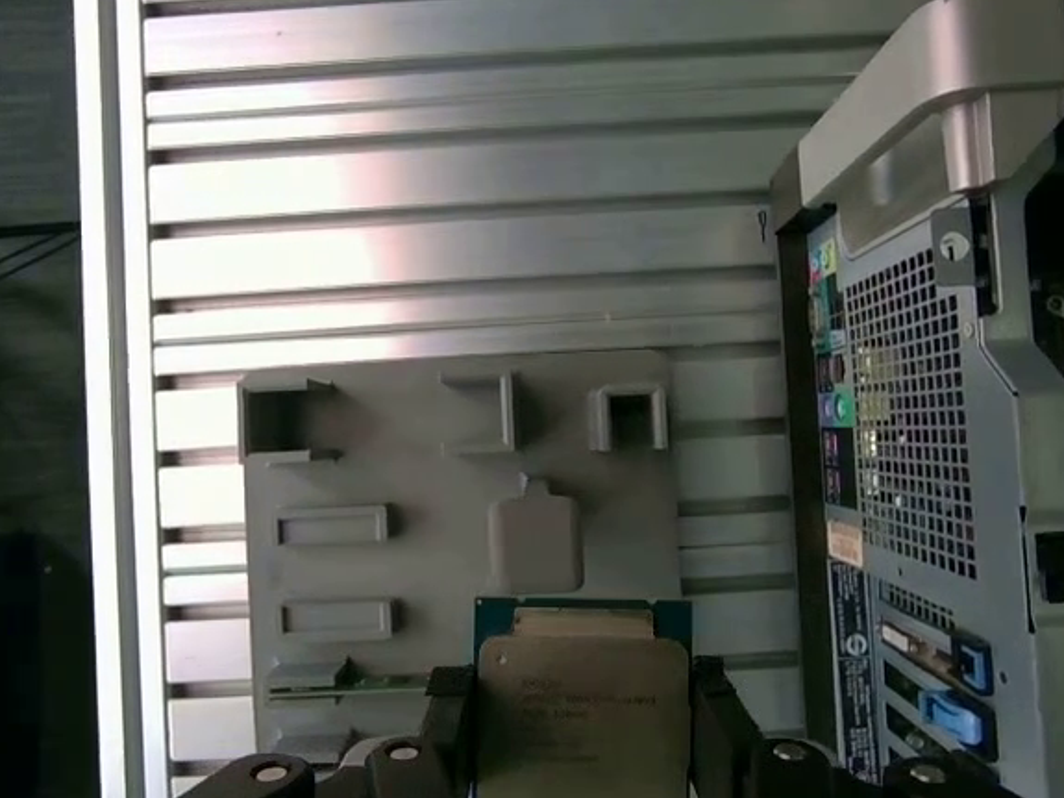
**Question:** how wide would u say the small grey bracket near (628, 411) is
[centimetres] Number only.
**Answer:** 4

